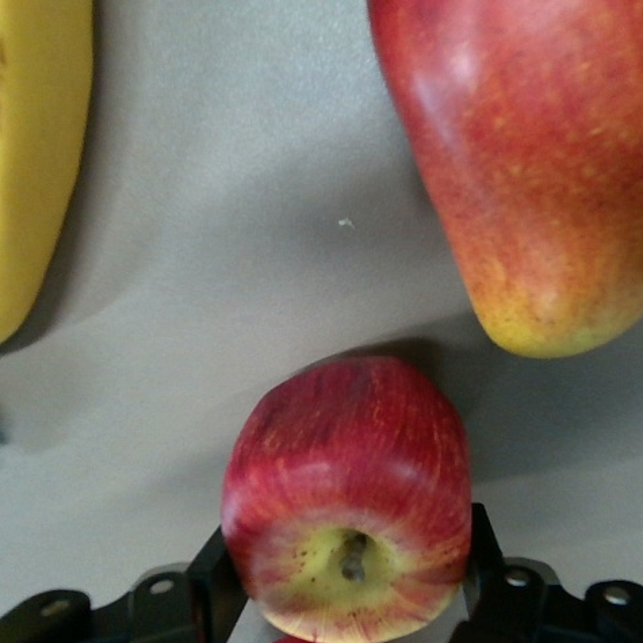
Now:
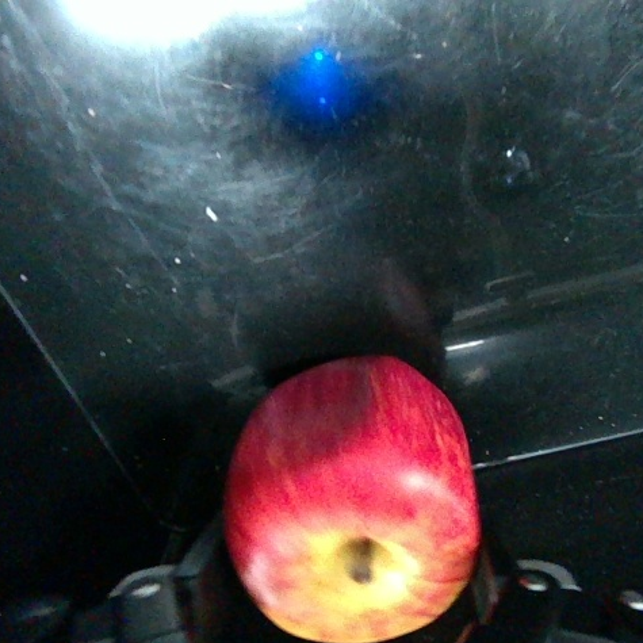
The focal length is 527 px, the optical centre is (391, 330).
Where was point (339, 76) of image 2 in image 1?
out of view
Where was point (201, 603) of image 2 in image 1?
on the gripper
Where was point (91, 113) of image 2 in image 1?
out of view
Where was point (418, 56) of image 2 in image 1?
out of view
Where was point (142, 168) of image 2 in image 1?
out of view
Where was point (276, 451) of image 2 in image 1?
moved
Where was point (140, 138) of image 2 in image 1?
out of view
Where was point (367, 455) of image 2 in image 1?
moved
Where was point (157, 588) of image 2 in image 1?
on the gripper
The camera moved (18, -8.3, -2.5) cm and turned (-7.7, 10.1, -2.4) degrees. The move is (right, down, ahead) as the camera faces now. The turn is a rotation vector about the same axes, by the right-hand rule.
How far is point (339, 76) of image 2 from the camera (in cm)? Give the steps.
Same point in image 1: out of view, so can't triangulate
Estimated depth: about 12.7 cm
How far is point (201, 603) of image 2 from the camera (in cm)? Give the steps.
Same point in image 1: it moves with the camera, so can't triangulate
Estimated depth: about 12.1 cm
